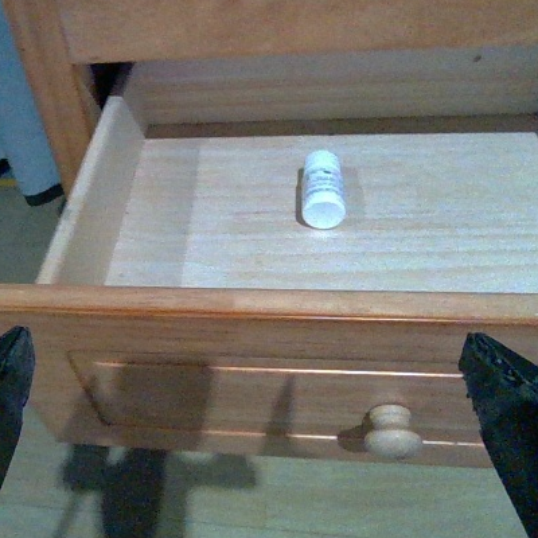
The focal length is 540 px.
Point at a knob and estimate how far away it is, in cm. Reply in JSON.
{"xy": [390, 439], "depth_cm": 23.9}
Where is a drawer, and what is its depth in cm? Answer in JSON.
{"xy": [199, 320], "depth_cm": 21.3}
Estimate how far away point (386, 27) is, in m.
0.312
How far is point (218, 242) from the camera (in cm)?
37.6
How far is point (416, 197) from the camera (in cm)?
38.9
